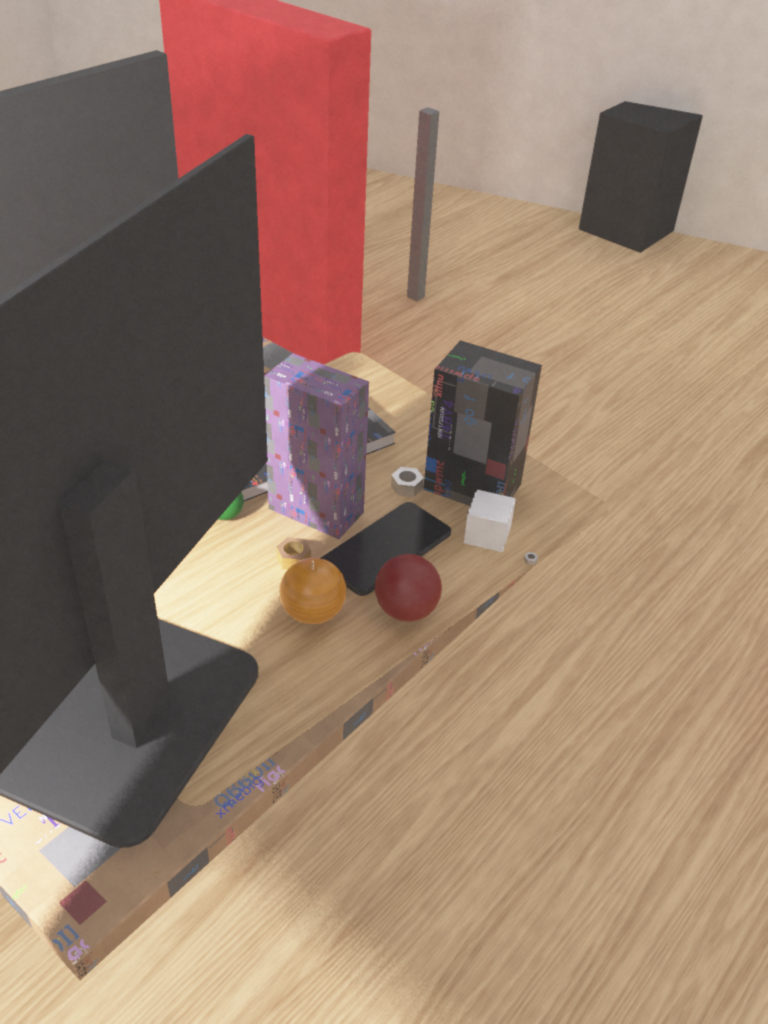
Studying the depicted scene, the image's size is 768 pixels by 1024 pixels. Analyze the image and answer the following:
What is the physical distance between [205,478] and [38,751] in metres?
0.274

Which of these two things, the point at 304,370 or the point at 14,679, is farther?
the point at 304,370

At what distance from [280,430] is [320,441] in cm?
5.0

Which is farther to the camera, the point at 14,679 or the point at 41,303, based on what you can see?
the point at 14,679

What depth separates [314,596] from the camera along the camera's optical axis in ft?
3.112

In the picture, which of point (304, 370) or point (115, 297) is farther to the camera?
point (304, 370)

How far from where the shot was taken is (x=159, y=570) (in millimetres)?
859

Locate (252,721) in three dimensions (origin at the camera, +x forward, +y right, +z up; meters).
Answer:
(0.897, -0.119, -0.189)

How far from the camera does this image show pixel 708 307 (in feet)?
11.072

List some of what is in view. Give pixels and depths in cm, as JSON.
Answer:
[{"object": "nut", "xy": [407, 481], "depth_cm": 116.2}, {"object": "cube", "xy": [489, 520], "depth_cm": 105.5}]

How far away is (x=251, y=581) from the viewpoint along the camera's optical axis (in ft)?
3.378

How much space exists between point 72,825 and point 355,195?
200.0 centimetres

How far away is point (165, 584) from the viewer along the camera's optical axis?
3.349 ft

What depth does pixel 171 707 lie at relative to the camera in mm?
893

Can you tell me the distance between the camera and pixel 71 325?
64.4 cm

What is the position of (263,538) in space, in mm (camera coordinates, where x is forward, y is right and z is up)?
(1079, -131, -29)

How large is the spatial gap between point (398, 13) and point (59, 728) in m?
3.512

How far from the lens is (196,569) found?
1.039m
